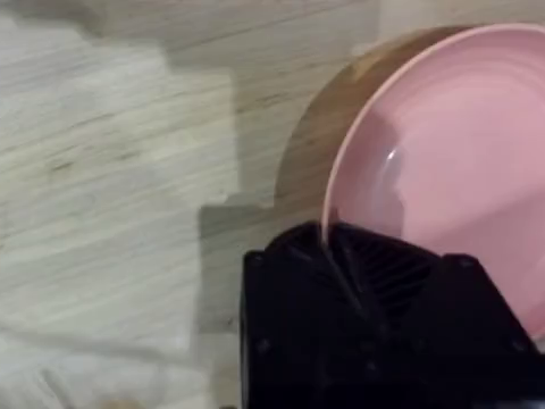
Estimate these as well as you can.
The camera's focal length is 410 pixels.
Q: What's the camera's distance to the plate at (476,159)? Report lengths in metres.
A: 0.215 m
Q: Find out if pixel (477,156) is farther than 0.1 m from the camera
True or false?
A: true
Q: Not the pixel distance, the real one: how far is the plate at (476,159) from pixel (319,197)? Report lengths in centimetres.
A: 7.8 cm
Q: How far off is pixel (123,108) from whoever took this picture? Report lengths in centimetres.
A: 18.8 cm
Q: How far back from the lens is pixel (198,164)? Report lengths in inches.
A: 7.9 in
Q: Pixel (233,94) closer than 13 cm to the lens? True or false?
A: false
